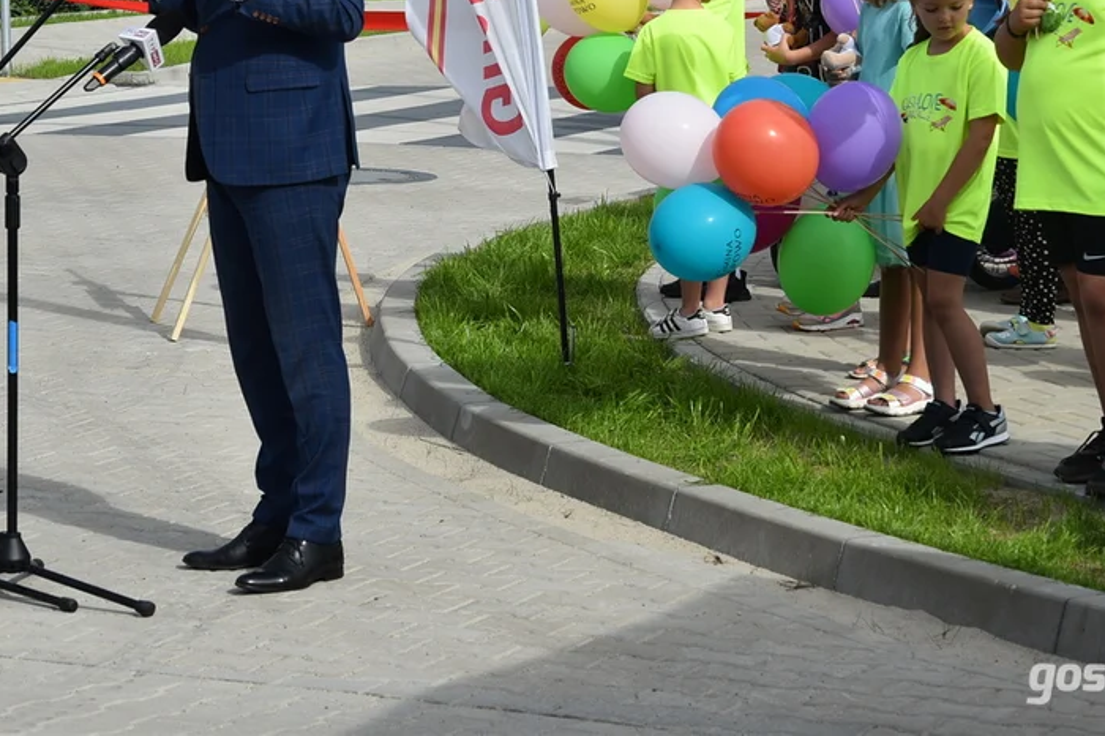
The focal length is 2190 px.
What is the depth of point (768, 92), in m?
7.238
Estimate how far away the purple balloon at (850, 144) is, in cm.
677.0
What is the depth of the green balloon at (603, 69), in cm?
833.6
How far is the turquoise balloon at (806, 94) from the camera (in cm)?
735.2
